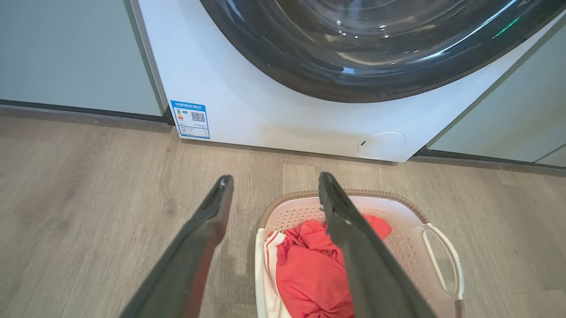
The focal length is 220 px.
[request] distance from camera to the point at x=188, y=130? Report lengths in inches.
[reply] 19.5 in
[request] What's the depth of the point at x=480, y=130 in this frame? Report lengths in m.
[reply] 0.504 m
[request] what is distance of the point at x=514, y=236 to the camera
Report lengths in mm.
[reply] 558 mm
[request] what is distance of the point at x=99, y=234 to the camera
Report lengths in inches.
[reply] 15.8 in
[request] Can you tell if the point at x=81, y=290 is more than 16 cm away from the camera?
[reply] yes
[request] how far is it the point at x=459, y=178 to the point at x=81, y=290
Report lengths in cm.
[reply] 94.5 cm
